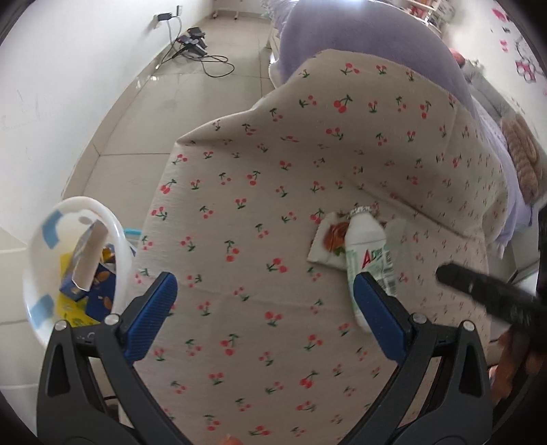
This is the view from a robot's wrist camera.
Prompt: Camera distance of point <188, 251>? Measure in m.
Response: About 0.167 m from the camera.

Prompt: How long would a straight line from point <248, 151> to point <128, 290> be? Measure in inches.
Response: Looks like 7.2 in.

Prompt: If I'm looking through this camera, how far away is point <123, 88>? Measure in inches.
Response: Somewhere near 23.4 in.

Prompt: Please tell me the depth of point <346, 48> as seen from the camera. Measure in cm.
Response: About 14.1 cm from the camera.

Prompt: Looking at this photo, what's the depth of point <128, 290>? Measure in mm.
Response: That's 140 mm.

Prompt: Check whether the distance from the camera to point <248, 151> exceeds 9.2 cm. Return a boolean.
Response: True

